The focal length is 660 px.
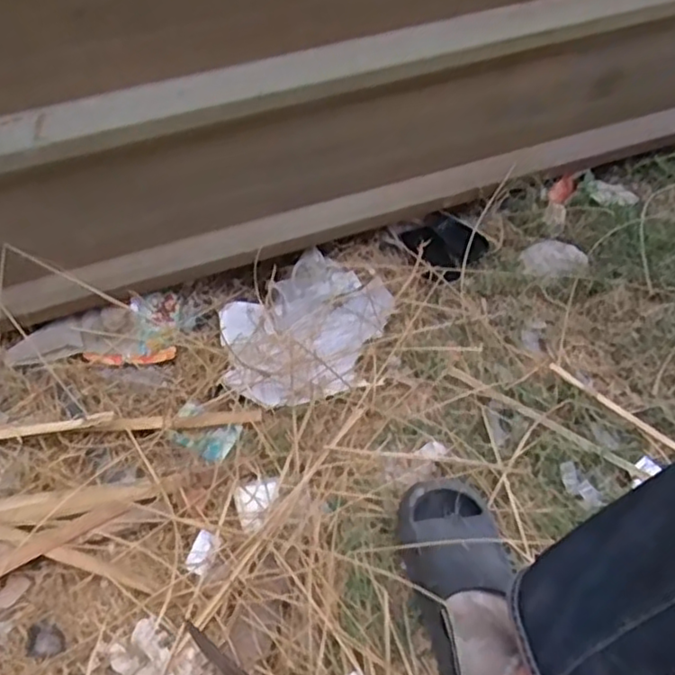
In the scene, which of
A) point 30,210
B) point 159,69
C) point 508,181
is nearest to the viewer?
point 159,69

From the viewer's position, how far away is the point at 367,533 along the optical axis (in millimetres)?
832

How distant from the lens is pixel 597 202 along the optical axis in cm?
114.2

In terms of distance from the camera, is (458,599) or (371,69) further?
(371,69)

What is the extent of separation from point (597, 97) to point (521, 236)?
0.29m

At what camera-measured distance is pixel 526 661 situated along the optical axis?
2.042 feet

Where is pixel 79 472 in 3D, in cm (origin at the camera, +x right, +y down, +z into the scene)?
(-35.0, 18.3, 89.3)

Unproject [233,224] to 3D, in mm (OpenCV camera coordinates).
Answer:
(-173, -188, 1096)

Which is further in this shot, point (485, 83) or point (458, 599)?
point (485, 83)

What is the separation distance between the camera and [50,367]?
0.94 m

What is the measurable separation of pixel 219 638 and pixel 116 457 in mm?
287

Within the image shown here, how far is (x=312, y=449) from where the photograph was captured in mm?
891

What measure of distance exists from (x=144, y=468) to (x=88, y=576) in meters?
0.15

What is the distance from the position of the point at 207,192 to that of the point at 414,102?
37.0cm

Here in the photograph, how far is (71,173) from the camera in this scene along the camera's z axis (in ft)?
3.15

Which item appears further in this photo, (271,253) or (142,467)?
(271,253)

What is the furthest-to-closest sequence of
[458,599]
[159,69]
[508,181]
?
[508,181] > [159,69] > [458,599]

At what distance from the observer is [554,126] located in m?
1.17

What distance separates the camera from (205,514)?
85.9 cm

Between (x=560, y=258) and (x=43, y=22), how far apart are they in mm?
804

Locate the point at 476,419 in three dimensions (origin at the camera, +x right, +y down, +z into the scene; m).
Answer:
(0.195, 0.116, 0.925)

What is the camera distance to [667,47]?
3.471 ft

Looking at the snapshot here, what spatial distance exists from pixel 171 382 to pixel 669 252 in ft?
2.65
